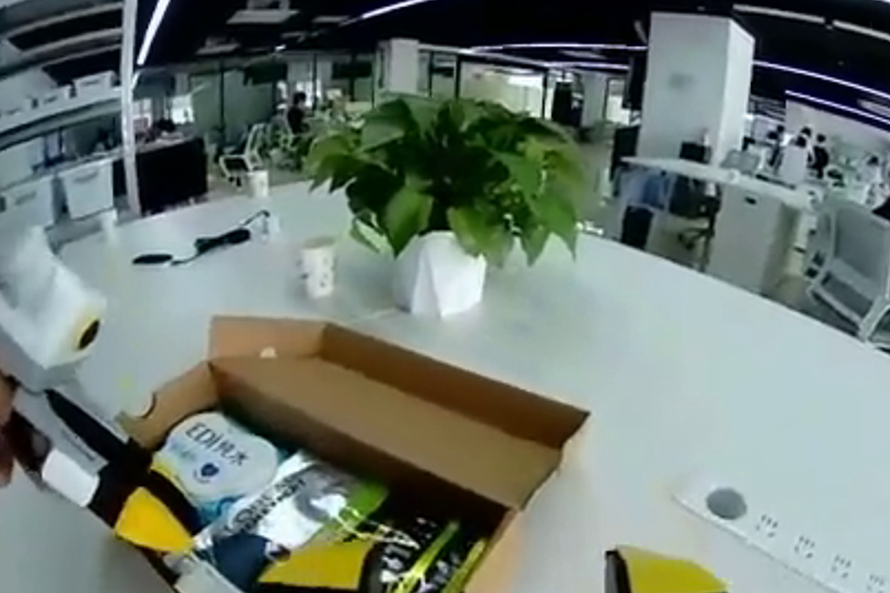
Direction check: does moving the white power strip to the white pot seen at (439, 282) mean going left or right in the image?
Left

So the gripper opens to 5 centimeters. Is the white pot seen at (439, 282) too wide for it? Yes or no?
Yes

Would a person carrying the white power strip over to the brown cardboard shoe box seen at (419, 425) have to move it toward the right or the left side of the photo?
Left

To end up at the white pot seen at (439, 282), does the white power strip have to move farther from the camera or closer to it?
Farther

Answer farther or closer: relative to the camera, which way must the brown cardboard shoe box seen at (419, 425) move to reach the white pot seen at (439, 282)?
Farther

